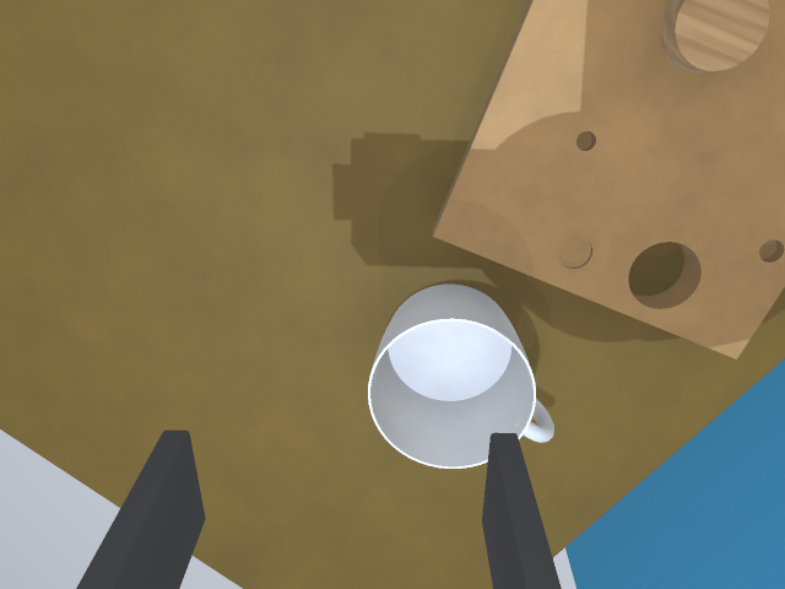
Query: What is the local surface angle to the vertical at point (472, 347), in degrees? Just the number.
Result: 90
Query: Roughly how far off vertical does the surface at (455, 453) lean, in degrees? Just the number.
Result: 1
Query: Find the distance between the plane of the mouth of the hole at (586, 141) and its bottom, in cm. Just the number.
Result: 1
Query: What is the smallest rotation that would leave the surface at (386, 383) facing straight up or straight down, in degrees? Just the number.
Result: 86
